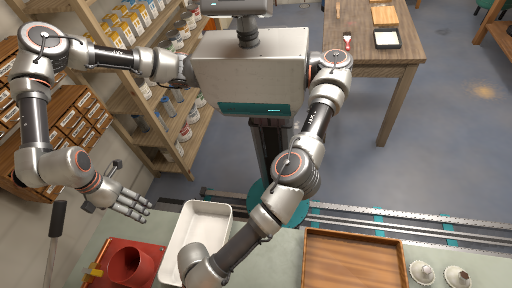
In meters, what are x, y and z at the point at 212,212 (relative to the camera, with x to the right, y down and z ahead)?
(-0.179, 0.282, 1.040)

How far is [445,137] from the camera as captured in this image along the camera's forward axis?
84.99 inches

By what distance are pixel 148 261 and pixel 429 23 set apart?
4.037 metres

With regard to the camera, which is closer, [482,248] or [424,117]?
[482,248]

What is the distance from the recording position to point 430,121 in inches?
89.95

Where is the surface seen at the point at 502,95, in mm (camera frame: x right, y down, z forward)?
(2303, -453, 2361)

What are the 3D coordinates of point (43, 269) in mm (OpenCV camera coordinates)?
(-1161, 686, 1381)

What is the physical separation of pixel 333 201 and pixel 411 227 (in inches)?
20.78

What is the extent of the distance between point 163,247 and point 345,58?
930 millimetres

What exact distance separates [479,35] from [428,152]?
1.771 metres

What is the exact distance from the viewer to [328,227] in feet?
5.967

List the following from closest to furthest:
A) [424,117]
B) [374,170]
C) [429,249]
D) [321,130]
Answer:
1. [321,130]
2. [429,249]
3. [374,170]
4. [424,117]

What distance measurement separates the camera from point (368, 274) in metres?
0.832

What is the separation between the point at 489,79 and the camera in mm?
2509

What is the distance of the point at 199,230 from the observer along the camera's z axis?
1.008 m

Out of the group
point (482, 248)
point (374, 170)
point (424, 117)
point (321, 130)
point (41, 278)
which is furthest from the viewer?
point (424, 117)

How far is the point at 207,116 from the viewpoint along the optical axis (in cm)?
251.2

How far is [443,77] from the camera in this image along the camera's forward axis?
8.570 ft

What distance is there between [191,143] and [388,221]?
1.709 metres

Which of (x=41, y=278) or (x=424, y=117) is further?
(x=424, y=117)

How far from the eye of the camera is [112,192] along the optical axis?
2.112 feet

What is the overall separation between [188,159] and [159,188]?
366 mm

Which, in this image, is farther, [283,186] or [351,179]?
[351,179]
